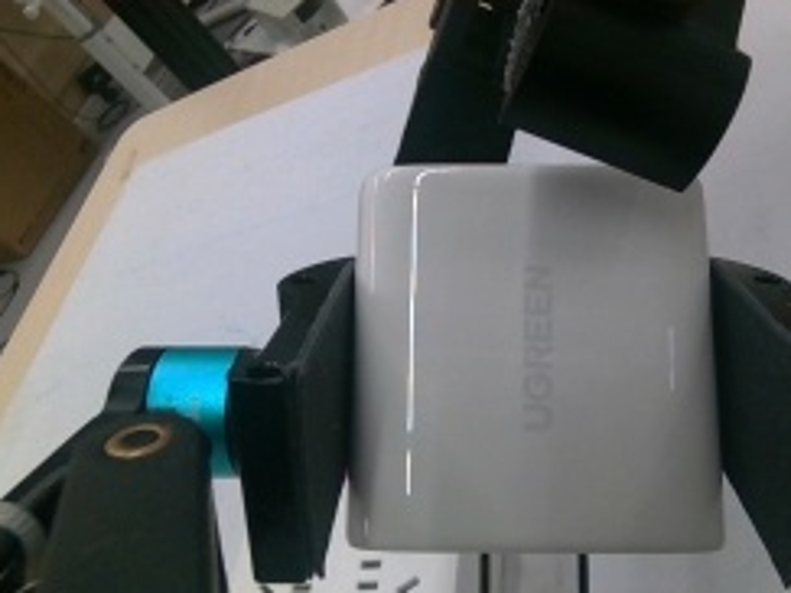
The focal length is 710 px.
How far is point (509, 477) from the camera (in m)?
0.090
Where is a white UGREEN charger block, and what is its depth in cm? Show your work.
Location: (535, 448)
Endpoints: (535, 167), (535, 549)
Size in pixels = 549 − 167 = 382 px
Actual size ≈ 5.0 cm
Distance from the camera = focal length × actual size / size in pixels = 710 × 5.0 / 382 = 9.3 cm
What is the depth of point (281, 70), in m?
0.564
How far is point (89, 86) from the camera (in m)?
2.744
